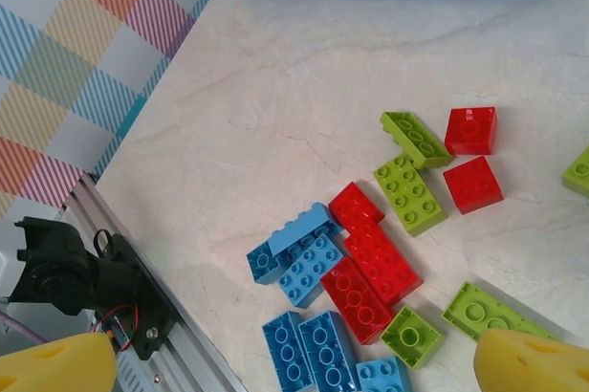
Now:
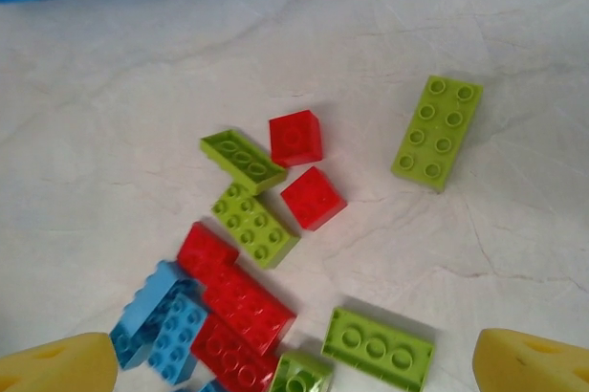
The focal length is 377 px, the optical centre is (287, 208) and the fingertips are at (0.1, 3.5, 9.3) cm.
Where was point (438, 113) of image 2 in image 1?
out of view
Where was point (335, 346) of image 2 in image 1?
[454, 316]
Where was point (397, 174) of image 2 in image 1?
[566, 181]
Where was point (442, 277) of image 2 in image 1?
[586, 286]
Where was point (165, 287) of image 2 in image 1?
[314, 224]
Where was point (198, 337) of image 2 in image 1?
[330, 272]
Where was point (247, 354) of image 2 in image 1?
[371, 297]
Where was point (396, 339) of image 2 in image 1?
[520, 326]
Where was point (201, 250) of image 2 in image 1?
[353, 204]
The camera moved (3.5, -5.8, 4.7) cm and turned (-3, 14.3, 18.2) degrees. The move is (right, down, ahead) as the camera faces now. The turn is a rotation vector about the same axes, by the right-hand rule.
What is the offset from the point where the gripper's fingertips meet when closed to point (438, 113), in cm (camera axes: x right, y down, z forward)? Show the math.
Same point in image 1: out of view, so can't triangulate
Depth ≈ 22.4 cm
Right of the camera = (x - centre x) · depth / focal length = (438 - 287) · 22.4 / 377 = 9.0 cm
Down from the camera = (y - centre y) · depth / focal length = (113 - 208) · 22.4 / 377 = -5.6 cm
From the fingertips = (right, down, depth) - fingertips = (9.0, -5.6, 22.4) - (0.1, 3.5, 9.3) = (8.9, -9.1, 13.1) cm
Would the fingertips close on that exact spot? no
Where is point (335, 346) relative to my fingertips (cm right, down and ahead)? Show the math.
Same point in image 1: (454, 316)
Lens distortion: small
With the camera's turn undone = (454, 316) rotated by (3, -14.3, -18.2) degrees = (370, 249)
Shift in y = 249 - 346 = -97 px
Pixels from centre = 249 - 208 = 41 px
Depth = (focal length · move down - pixels from centre · move ahead) / shift = (377 · (-5.8) - 41 · 4.7) / (-97) = (-2186.6 - 192.7) / (-97) = -2379.3 / (-97) = 24.5 cm
Right of the camera = (x - centre x) · depth / focal length = (335 - 287) · 24.5 / 377 = 3.1 cm
Down from the camera = (y - centre y) · depth / focal length = (346 - 208) · 24.5 / 377 = 9.0 cm
From the fingertips = (right, down, depth) - fingertips = (3.1, 9.0, 24.5) - (0.1, 3.5, 9.3) = (3.0, 5.5, 15.2) cm
Would the fingertips close on that exact spot? no
